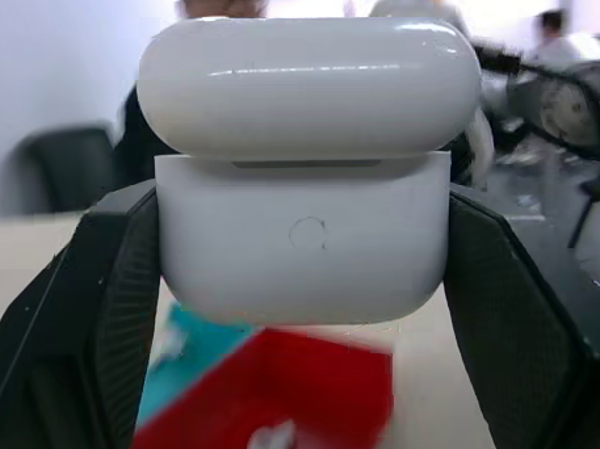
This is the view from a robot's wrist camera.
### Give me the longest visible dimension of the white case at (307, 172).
About 1.9 in.

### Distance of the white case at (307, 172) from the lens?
About 3.4 in.

